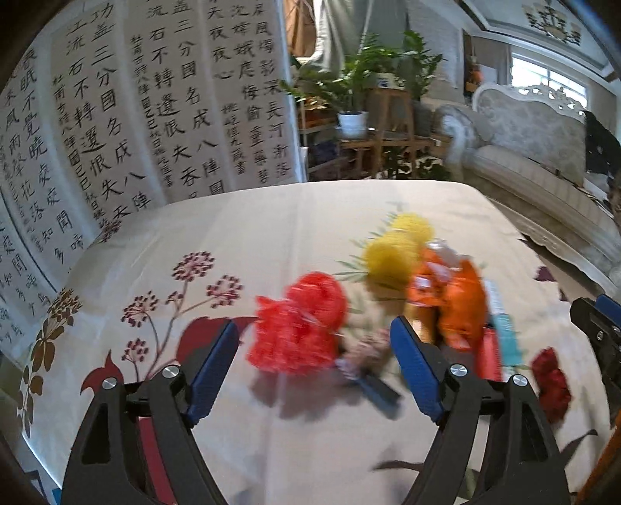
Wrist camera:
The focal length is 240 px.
Q: Is the orange wrapper located at (454, 303) further back in the scene than the calligraphy screen located at (136, 109)?
(a) Yes
(b) No
A: b
Q: Depth-wise, how much farther is the floral tablecloth located at (272, 241) than the surface at (262, 293)?
(a) 0.060m
(b) 0.133m
(c) 0.089m
A: a
Q: Work out which of the teal-and-white tube located at (501, 323) and the surface at (330, 430) is closer to the camera.
(a) the teal-and-white tube located at (501, 323)
(b) the surface at (330, 430)
A: b
Q: For the log: distance between the calligraphy screen located at (136, 109) and the floral tablecloth located at (272, 241)?
(a) 0.445m
(b) 0.259m
(c) 0.763m
A: c
Q: Can you estimate how far the teal-and-white tube located at (501, 323) is from the orange wrapper located at (454, 303)?
(a) 0.049m
(b) 0.070m
A: b
Q: I need to know if the surface at (358, 327) is closer than 0.13m to the camera.
(a) Yes
(b) No
A: b
Q: nearer the camera? the surface at (369, 298) or the surface at (212, 70)
(a) the surface at (212, 70)
(b) the surface at (369, 298)
A: b
Q: What is the distance between the camera and the surface at (313, 459)?
(a) 0.113m
(b) 0.180m
(c) 0.070m
A: a
